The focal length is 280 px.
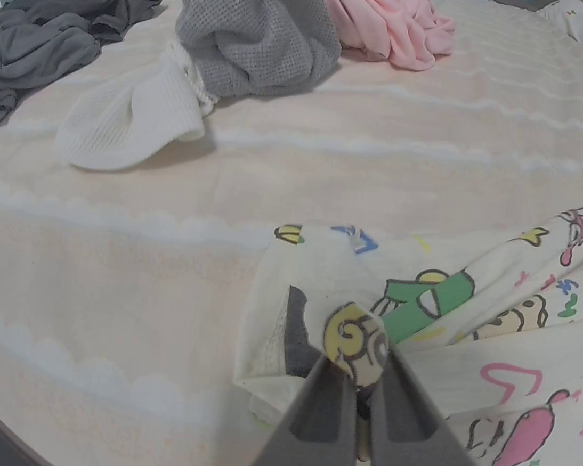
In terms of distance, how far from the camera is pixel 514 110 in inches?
7.86

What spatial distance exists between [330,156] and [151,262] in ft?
0.38

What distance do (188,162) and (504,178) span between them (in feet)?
0.69

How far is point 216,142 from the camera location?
17.5cm

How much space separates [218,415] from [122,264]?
82 millimetres

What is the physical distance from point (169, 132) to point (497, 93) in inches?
12.16

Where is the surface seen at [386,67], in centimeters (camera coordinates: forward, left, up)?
(23.5, -8.9, 16.6)

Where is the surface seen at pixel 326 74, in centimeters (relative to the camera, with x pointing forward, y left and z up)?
(22.4, -2.7, 14.3)

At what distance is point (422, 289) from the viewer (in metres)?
0.10

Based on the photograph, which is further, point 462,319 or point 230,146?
point 230,146

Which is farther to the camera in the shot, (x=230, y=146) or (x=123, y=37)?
(x=123, y=37)

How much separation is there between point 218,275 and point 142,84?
0.424ft

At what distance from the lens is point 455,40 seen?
30.2 centimetres

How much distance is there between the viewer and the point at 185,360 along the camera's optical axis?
10.9 centimetres

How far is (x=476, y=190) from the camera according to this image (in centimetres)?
14.5

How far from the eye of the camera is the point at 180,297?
0.12 metres

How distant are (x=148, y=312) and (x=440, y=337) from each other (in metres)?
0.12

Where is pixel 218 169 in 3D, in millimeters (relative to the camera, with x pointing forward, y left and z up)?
(163, 44, 36)

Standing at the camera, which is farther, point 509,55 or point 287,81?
point 509,55

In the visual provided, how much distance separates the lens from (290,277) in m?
0.10

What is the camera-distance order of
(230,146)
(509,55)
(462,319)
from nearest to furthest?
(462,319) → (230,146) → (509,55)

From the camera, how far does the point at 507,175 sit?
0.15m

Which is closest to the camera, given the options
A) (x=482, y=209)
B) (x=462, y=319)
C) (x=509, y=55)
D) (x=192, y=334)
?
(x=462, y=319)
